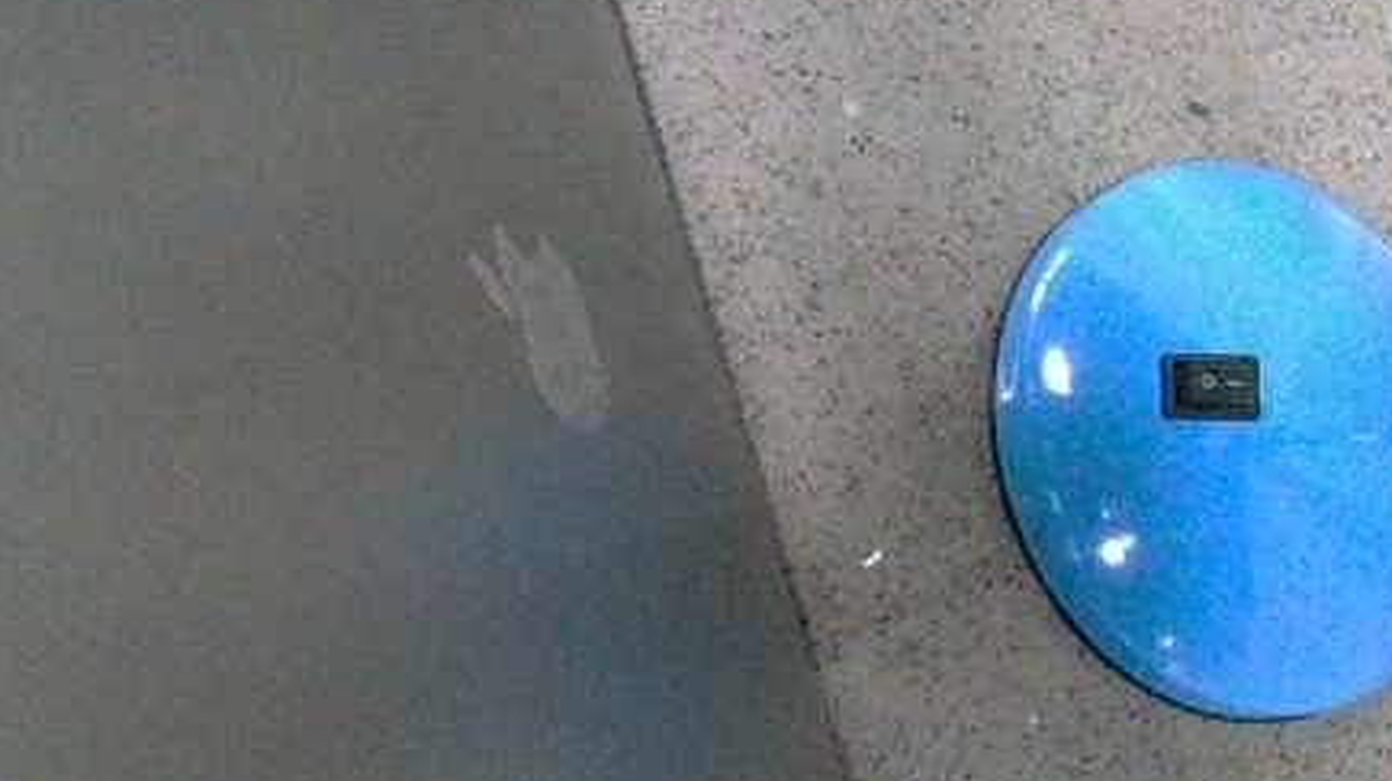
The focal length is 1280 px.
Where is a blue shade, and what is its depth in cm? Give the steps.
Position in the image: (1261, 567)
Opposite edges: (1197, 160), (1276, 714)
Size in pixels = √((1276 − 1197)² + (714 − 160)²) = 560 px
Real size ≈ 13.8 cm
Depth = focal length × real size ÷ size in pixels = 1280 × 13.8 ÷ 560 = 31.5 cm
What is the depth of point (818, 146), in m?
0.298
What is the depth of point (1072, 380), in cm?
29.2
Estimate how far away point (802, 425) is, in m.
0.286
